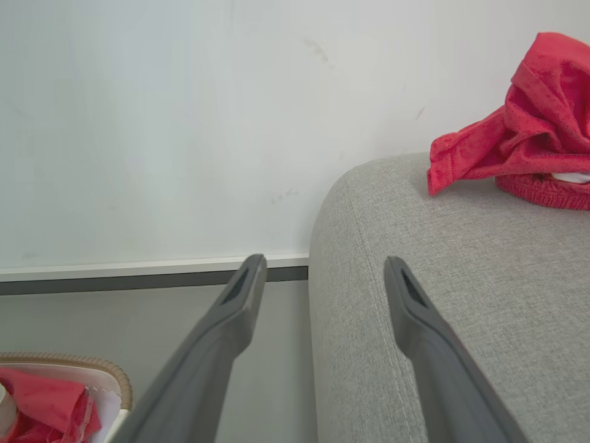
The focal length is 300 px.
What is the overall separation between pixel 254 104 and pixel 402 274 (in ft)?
1.386

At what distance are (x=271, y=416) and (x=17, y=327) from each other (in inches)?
20.35

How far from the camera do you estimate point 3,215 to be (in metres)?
0.555

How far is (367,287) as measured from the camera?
0.698 ft

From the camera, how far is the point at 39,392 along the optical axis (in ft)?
1.049

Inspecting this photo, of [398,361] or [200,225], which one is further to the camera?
[200,225]

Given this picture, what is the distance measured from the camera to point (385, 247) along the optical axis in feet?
0.753

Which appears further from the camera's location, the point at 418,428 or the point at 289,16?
the point at 289,16

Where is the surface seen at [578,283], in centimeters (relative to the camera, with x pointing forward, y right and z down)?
(15.4, 16.8, 3.6)

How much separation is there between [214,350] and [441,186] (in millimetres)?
228

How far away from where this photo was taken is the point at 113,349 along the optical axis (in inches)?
21.11

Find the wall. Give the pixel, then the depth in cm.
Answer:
(120, 122), 47.1 cm

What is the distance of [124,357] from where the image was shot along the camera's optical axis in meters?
0.521

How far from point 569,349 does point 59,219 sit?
27.97 inches

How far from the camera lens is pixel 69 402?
12.40 inches

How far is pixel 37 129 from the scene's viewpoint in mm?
474

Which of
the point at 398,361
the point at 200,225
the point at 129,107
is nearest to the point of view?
the point at 398,361

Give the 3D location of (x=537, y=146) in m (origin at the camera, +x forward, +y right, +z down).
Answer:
(0.190, 0.166, -0.053)
